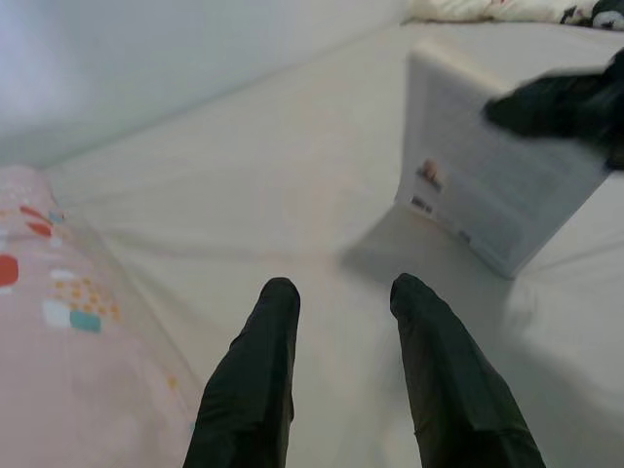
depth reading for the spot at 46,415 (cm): 19.3
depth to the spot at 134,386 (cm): 22.9
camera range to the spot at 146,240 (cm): 47.8
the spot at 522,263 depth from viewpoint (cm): 32.4
